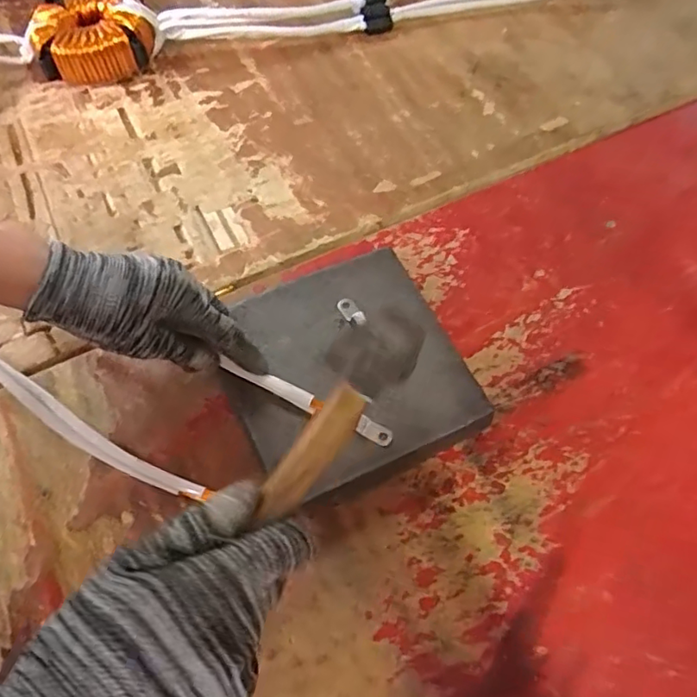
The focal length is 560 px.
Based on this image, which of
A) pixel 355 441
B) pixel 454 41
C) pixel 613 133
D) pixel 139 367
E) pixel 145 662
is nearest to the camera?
pixel 145 662

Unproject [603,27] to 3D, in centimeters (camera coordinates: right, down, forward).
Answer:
(27.7, -34.9, 61.1)

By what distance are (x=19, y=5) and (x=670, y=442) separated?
2.680ft

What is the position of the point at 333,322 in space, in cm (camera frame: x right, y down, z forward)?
(-1.1, -2.0, 42.8)

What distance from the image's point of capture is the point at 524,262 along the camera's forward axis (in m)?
0.491

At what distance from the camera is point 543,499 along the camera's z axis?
0.396 m

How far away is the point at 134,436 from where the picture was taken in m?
0.410

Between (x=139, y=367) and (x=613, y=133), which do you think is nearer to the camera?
(x=139, y=367)

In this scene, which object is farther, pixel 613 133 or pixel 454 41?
pixel 454 41

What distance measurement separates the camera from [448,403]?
398 mm

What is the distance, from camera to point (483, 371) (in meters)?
0.441

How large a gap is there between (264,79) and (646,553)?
1.824 feet

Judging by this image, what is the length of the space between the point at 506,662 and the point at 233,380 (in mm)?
255

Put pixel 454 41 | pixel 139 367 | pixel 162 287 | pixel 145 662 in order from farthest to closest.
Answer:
pixel 454 41, pixel 139 367, pixel 162 287, pixel 145 662

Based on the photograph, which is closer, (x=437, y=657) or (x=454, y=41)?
(x=437, y=657)

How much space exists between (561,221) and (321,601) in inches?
14.92

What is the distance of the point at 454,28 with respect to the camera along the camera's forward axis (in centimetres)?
64.8

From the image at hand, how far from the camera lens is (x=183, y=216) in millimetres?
507

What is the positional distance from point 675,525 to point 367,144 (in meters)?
0.415

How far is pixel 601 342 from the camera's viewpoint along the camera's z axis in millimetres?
453

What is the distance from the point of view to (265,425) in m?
0.391

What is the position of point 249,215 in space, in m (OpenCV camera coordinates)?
(-0.090, -0.121, 0.510)

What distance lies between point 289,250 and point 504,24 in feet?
1.308
